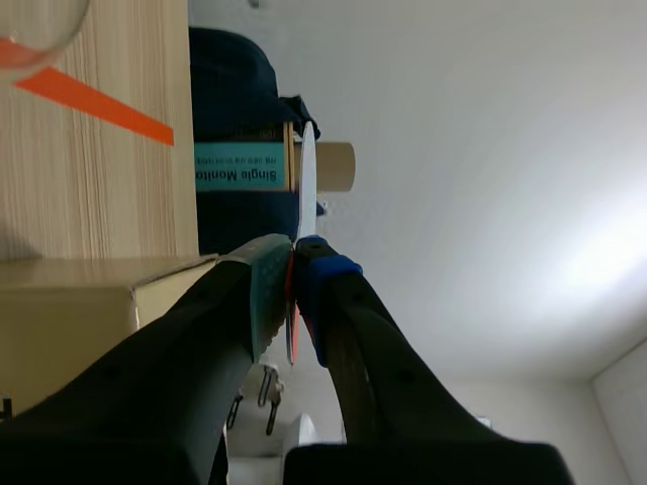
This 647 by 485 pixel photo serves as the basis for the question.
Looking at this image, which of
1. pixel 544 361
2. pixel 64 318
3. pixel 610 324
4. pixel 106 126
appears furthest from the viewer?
pixel 544 361

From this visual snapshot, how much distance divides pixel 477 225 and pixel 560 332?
919mm

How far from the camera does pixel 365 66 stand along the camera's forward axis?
0.85m

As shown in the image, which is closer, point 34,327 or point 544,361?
point 34,327

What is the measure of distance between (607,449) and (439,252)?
1.68 m

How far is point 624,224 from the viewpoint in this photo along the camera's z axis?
4.043ft

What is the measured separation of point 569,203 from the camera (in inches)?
45.89

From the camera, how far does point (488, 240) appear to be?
1308 millimetres

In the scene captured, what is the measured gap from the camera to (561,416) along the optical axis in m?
2.16

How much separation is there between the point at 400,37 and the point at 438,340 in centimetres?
145.6

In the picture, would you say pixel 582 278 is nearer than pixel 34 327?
No

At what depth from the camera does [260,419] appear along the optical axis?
2.28 m

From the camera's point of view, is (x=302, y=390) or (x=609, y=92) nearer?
(x=609, y=92)

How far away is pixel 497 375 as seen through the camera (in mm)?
2188

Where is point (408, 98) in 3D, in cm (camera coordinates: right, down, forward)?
(18.3, -32.7, 91.1)

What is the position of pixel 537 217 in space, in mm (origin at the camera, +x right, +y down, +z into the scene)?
(642, -68, 1216)

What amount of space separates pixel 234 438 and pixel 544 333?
1750 millimetres

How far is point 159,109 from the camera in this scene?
381mm

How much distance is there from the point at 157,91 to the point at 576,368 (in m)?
2.42

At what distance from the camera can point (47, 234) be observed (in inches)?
8.93

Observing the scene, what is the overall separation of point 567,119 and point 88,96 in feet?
3.37

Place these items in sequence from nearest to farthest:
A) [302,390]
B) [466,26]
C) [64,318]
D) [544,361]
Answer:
[64,318] → [466,26] → [544,361] → [302,390]

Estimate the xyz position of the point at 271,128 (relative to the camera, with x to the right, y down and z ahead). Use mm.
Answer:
(-81, -154, 547)
